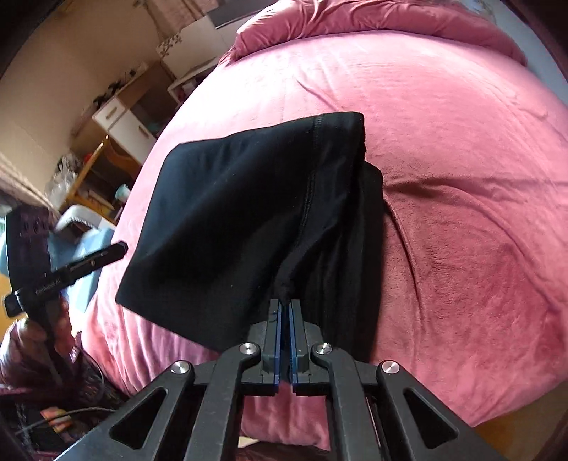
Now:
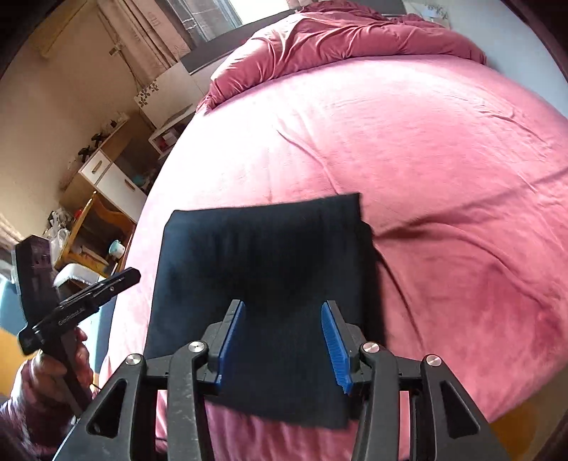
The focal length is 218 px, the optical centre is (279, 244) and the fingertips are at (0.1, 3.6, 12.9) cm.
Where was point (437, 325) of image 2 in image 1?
[441, 296]
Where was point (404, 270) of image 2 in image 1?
[413, 229]
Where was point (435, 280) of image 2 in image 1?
[445, 246]
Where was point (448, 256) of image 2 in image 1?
[462, 224]
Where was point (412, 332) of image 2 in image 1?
[414, 298]
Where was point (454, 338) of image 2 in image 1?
[459, 315]
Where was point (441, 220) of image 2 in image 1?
[458, 185]
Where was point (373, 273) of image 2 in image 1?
[378, 226]
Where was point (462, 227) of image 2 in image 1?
[480, 199]
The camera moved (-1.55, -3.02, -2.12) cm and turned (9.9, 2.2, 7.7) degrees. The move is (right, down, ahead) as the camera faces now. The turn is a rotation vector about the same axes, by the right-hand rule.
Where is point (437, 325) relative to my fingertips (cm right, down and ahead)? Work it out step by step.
In image 1: (441, 296)
Lens distortion: too large to triangulate
Estimated depth ≈ 16.6 cm
Right of the camera ≈ 16.0 cm
Down from the camera ≈ 8.2 cm
Offset = (right, down, depth) − fingertips = (16.0, 8.2, 16.6) − (0.1, 3.6, 12.9) = (15.9, 4.6, 3.7) cm
Is that point where the fingertips would close? no
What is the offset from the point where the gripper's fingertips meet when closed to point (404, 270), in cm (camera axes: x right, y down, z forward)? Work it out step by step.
In image 1: (413, 229)
Lens distortion: too large to triangulate
Estimated depth ≈ 21.2 cm
Right of the camera ≈ 13.9 cm
Down from the camera ≈ 2.9 cm
Offset = (right, down, depth) − fingertips = (13.9, 2.9, 21.2) − (0.1, 3.6, 12.9) = (13.8, -0.7, 8.3) cm
Is that point where the fingertips would close? no
